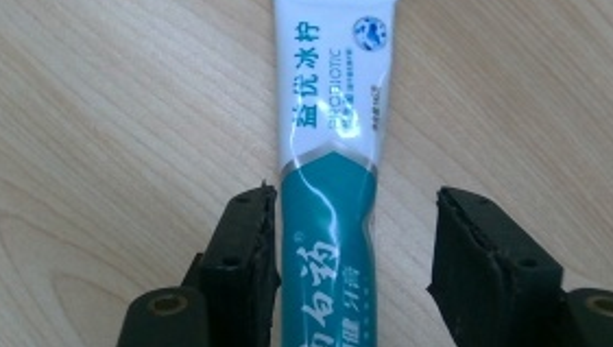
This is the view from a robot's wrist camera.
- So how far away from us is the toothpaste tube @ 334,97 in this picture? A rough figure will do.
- 0.16 metres
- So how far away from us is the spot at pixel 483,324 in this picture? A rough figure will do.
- 0.08 metres
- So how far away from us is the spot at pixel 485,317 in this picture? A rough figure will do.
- 0.08 metres
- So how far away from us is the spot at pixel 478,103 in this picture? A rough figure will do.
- 0.18 metres
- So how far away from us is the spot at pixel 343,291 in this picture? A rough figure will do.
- 0.14 metres
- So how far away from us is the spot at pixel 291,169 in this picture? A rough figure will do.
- 0.15 metres
